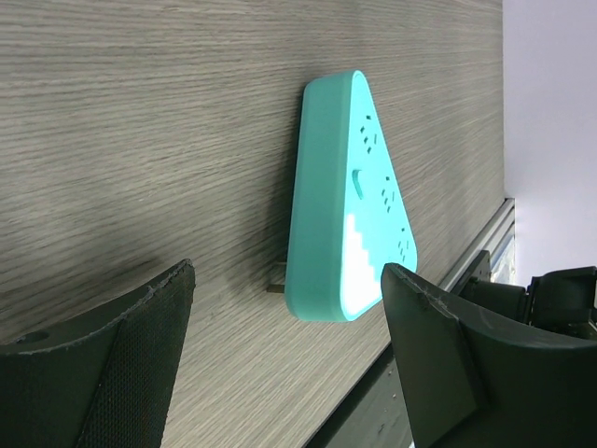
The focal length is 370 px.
Which object has the greater depth, the teal triangular socket located at <350, 196> or the surface at <422, 297>? The teal triangular socket located at <350, 196>
Which object has the greater depth, the surface at <86, 424> or the surface at <34, 120>? The surface at <34, 120>
Which object has the greater depth, the surface at <244, 345> or the surface at <479, 245>? The surface at <479, 245>
Which object has the greater depth, the surface at <448, 50> or the surface at <414, 148>? The surface at <448, 50>
